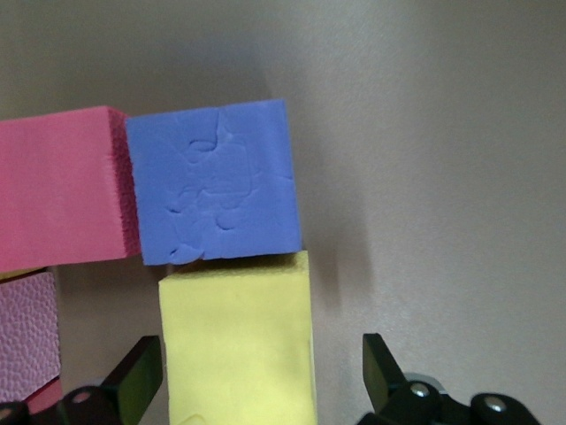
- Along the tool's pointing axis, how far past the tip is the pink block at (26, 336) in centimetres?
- 1.3 centimetres from the fingertips.
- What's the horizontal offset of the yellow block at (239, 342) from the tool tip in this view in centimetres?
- 0.7 centimetres left.
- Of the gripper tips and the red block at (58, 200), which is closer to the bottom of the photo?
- The gripper tips are nearer the bottom of the photo than the red block at (58, 200).
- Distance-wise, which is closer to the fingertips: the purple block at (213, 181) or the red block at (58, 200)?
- The purple block is closer.
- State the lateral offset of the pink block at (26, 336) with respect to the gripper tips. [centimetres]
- Just about 12.3 centimetres left.
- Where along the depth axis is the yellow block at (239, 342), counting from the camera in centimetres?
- About 13.5 centimetres.
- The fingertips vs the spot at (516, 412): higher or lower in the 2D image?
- The fingertips are higher in the 2D image.
